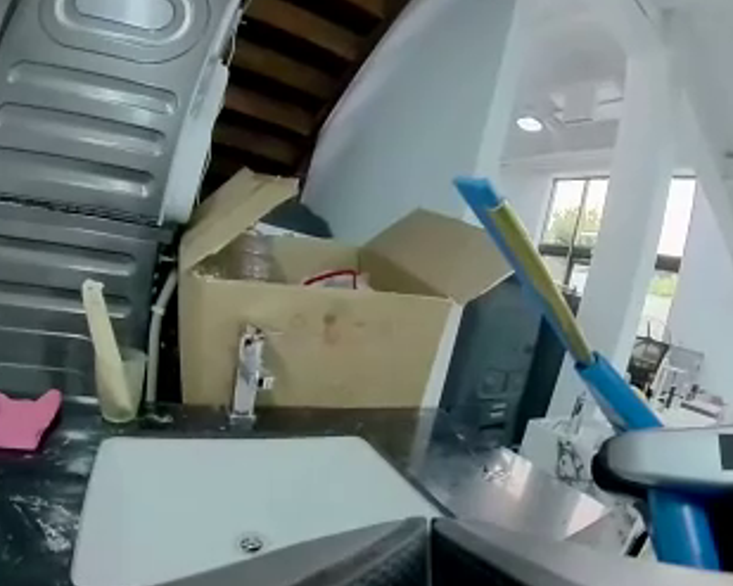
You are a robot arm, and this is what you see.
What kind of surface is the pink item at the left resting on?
It is resting on a dark countertop with pale marks on it.
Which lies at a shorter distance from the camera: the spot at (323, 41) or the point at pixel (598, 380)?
point at pixel (598, 380)
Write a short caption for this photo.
An open cardboard box stands behind a white sink set in a dark countertop.
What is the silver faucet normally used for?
It is normally used to run water into the sink.
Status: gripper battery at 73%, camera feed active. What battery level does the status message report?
The status message reports a gripper battery level of 73%.
